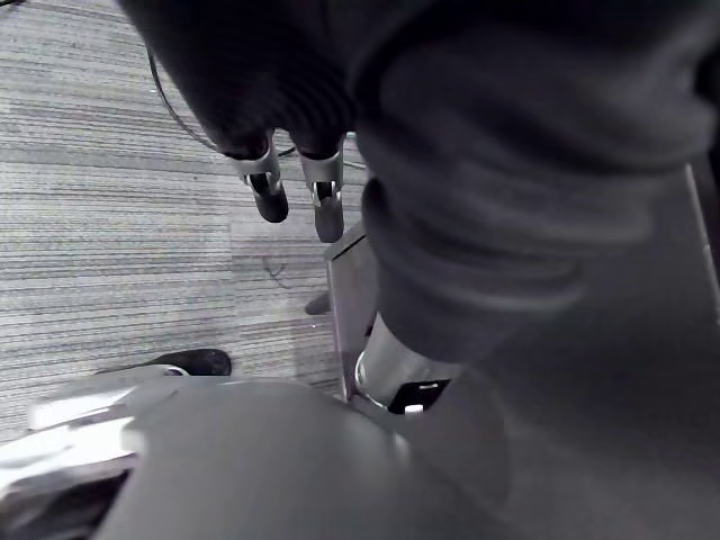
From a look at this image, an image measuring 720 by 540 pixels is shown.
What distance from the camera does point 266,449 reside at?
0.410ft

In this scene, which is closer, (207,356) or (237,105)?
(237,105)

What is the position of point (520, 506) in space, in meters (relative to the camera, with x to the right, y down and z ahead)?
(0.072, 0.106, 0.162)

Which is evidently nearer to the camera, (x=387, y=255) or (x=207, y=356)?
(x=387, y=255)

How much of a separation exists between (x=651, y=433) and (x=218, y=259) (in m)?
0.568

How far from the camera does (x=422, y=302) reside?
79 mm

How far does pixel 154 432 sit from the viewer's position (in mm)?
133

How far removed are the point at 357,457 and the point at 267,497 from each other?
4.4cm

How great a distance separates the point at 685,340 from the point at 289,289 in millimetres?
553

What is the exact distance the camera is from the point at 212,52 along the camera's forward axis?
0.197ft

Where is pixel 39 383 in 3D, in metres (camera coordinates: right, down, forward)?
(-0.430, 0.131, 0.447)

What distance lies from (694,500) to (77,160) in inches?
27.55

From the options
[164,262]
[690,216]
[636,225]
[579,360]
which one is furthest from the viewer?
[164,262]

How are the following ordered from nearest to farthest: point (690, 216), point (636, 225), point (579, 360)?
point (636, 225) < point (690, 216) < point (579, 360)

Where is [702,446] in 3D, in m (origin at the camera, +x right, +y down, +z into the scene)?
(0.097, 0.047, 0.097)

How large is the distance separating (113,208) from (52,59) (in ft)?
0.787

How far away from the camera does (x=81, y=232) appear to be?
1.603 feet

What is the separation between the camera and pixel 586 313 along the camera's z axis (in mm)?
125

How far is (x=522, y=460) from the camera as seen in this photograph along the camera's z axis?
6.25 inches

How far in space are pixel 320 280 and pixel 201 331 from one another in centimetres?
21.0

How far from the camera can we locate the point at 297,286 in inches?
23.94

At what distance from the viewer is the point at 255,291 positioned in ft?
1.892

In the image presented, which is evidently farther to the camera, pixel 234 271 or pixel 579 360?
pixel 234 271
